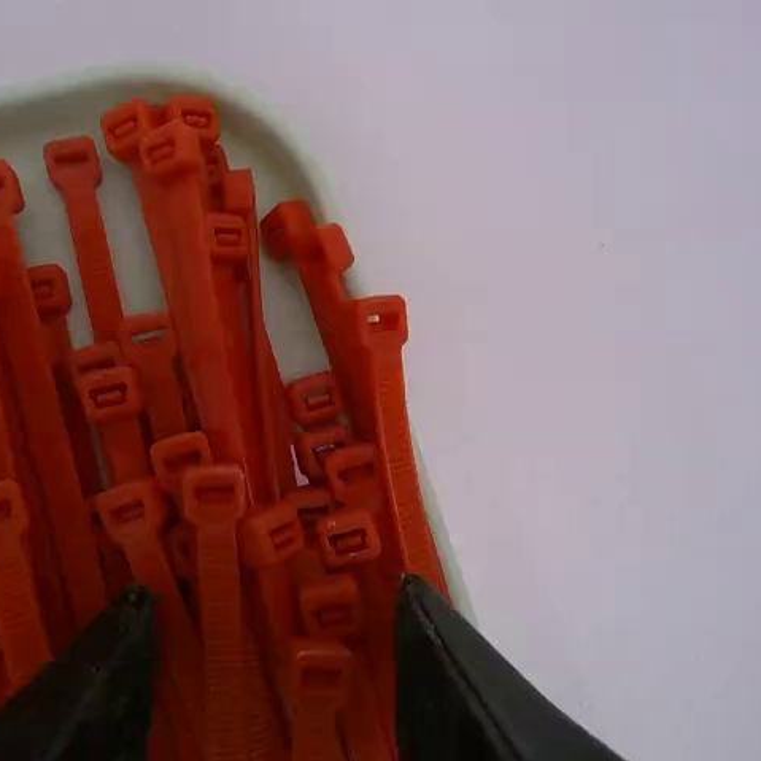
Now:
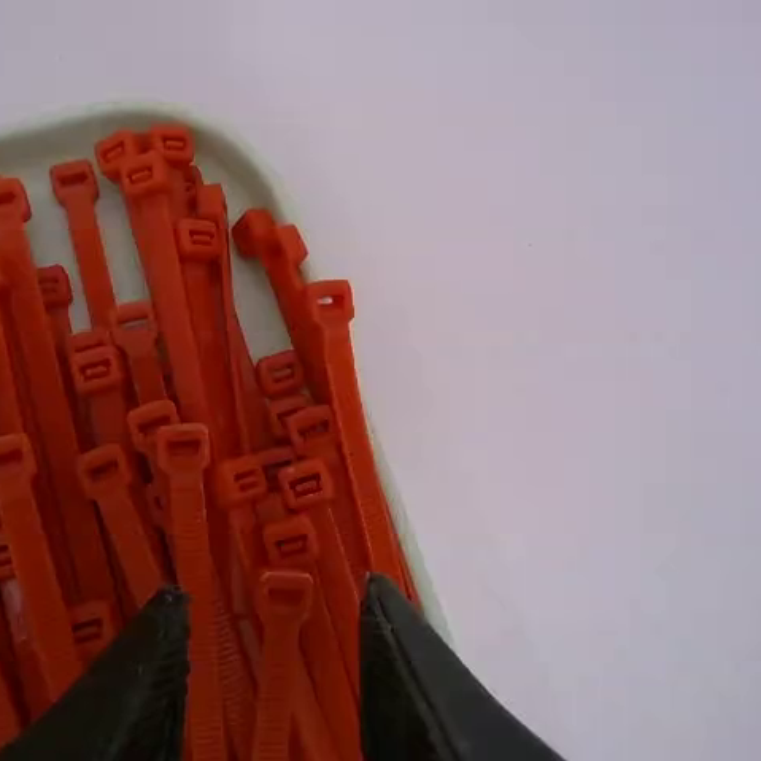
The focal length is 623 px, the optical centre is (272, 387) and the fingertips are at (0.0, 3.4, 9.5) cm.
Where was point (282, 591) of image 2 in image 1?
[318, 671]
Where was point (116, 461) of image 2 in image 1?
[141, 501]
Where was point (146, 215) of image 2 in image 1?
[165, 204]
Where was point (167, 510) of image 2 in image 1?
[194, 569]
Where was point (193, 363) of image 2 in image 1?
[222, 388]
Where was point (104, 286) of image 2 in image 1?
[109, 290]
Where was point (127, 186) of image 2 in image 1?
[147, 166]
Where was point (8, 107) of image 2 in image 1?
out of view
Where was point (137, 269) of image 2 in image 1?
[151, 270]
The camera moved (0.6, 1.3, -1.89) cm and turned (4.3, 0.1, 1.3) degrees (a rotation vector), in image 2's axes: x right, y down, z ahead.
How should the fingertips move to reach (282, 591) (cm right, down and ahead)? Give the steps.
In image 1: (318, 671)
Lens distortion: small
Corrected for the turn = (318, 671) rotated by (-4.3, -0.1, -1.3) degrees = (326, 728)
Disparity in y = 728 - 591 = 137 px
Pixels from centre = 728 - 387 = 341 px
Depth = (focal length × move down - pixels from centre × move ahead) / disparity = (623 × 1.3 - 341 × (-1.89)) / 137 = (809.9 - (-644.49)) / 137 = 1454.39 / 137 = 10.6 cm
Right of the camera = (x - centre x) × depth / focal length = (282 - 272) × 10.6 / 623 = 0.2 cm
Down from the camera = (y - centre y) × depth / focal length = (591 - 387) × 10.6 / 623 = 3.5 cm
From the fingertips = (right, down, depth) - fingertips = (0.2, 3.5, 10.6) - (0.0, 3.4, 9.5) = (0.2, 0.1, 1.1) cm
If I closed now, would that point be between the fingertips? maybe
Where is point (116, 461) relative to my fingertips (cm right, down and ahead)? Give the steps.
In image 1: (141, 501)
Lens distortion: small
Corrected for the turn = (141, 501) rotated by (-4.3, -0.1, -1.3) degrees = (141, 553)
Disparity in y = 553 - 461 = 92 px
Pixels from centre = 553 - 387 = 166 px
Depth = (focal length × move down - pixels from centre × move ahead) / disparity = (623 × 1.3 - 166 × (-1.89)) / 92 = (809.9 - (-313.74)) / 92 = 1123.64 / 92 = 12.2 cm
Right of the camera = (x - centre x) × depth / focal length = (116 - 272) × 12.2 / 623 = -3.1 cm
Down from the camera = (y - centre y) × depth / focal length = (461 - 387) × 12.2 / 623 = 1.4 cm
From the fingertips = (right, down, depth) - fingertips = (-3.1, 1.4, 12.2) - (0.0, 3.4, 9.5) = (-3.1, -2.0, 2.7) cm
If I closed now, would that point be between the fingertips? no
